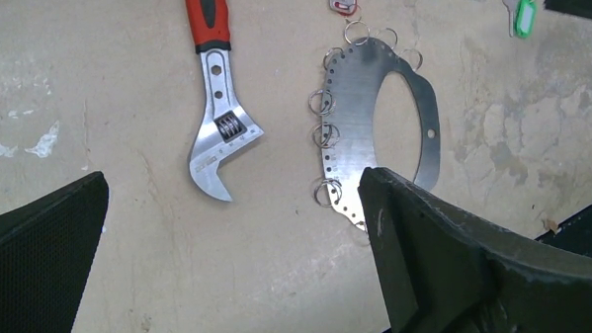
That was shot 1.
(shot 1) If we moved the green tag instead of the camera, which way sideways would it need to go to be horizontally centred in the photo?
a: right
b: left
b
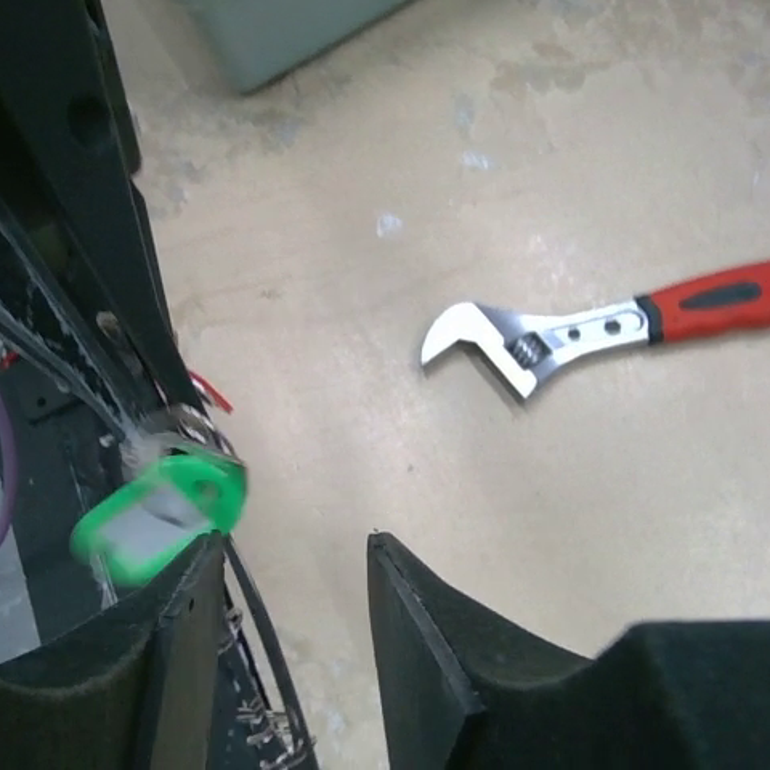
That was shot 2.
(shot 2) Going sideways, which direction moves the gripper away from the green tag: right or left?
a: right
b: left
a
